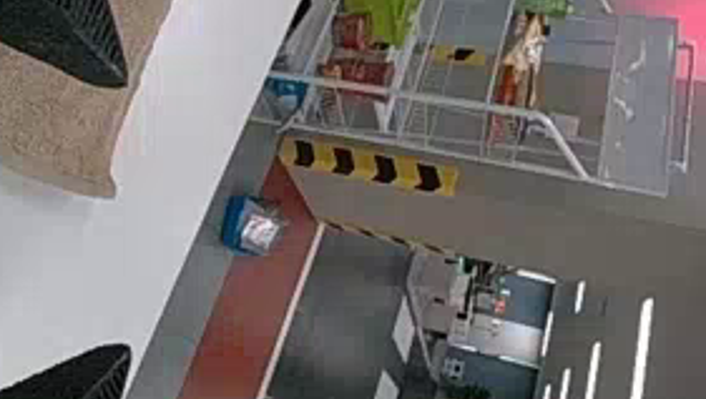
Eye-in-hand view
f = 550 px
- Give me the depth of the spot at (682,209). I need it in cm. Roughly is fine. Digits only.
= 203
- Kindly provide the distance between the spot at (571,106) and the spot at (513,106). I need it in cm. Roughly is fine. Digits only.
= 91
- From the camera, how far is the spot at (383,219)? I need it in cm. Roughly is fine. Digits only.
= 281
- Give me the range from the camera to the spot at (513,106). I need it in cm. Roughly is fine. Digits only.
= 155
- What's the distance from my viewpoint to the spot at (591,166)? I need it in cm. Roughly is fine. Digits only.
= 218
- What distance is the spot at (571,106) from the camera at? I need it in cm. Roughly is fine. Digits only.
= 232
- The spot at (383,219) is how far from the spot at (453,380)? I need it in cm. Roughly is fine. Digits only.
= 960
